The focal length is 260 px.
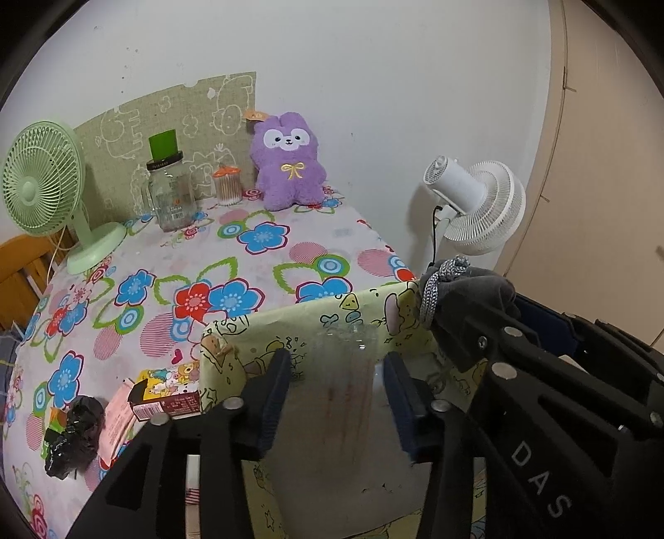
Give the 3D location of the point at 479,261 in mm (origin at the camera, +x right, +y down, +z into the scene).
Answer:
(680, -134, 1057)

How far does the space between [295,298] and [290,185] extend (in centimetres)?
24.7

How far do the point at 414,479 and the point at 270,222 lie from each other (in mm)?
411

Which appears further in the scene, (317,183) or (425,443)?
(317,183)

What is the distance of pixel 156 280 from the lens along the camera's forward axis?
30.3cm

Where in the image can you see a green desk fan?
[42,183]

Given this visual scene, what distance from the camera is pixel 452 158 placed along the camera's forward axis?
2.183 ft

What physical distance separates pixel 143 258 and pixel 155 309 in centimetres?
15.0

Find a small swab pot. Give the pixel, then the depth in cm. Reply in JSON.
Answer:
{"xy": [227, 187], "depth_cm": 45.0}

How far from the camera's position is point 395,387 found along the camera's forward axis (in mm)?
93

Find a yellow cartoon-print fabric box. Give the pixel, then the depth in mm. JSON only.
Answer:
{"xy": [307, 319], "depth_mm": 149}

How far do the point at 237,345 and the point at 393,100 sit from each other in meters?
0.656

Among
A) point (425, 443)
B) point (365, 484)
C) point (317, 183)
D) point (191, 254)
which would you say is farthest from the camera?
point (317, 183)

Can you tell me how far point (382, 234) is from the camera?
0.784 metres

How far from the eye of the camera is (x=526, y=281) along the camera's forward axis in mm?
924

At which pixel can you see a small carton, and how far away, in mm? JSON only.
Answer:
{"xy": [166, 400], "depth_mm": 151}

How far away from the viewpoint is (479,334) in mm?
89

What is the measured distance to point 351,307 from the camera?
0.512 ft

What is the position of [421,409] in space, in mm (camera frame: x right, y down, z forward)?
(29, 40, 75)

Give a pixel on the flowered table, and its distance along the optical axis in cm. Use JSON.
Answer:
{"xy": [166, 265], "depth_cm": 32.8}

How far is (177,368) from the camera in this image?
18.3 centimetres

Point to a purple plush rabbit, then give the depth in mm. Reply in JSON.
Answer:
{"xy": [289, 162], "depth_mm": 420}

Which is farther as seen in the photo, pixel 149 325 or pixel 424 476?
pixel 149 325
